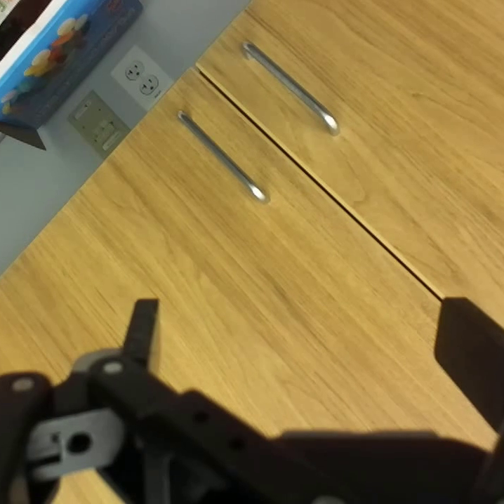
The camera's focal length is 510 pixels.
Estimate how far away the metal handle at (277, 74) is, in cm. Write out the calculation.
Real size ≈ 11.0 cm
Edge pixels: (243, 43), (339, 131)
Size in the image = √((339 - 243)² + (131 - 43)²) = 130 px
Depth = focal length · real size / size in the image = 510 · 11.0 / 130 = 43.2 cm
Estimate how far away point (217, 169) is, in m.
0.45
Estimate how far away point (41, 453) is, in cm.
10.9
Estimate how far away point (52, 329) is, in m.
0.49
